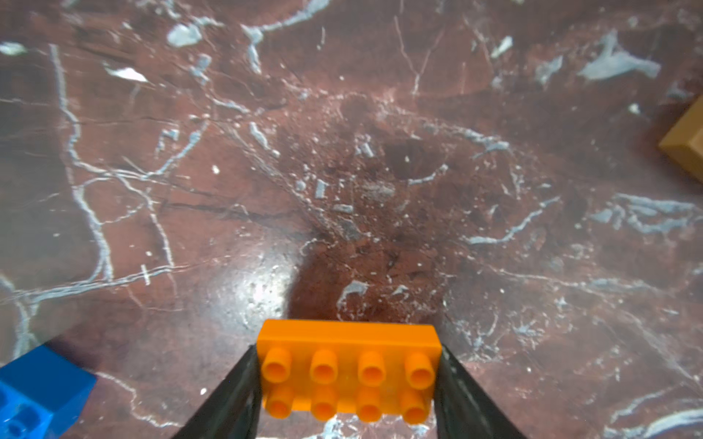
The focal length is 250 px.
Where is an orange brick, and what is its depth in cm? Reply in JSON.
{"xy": [362, 369], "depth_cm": 8.2}
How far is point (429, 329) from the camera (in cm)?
9.1
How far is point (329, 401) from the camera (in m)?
0.09
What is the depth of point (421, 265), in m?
0.10
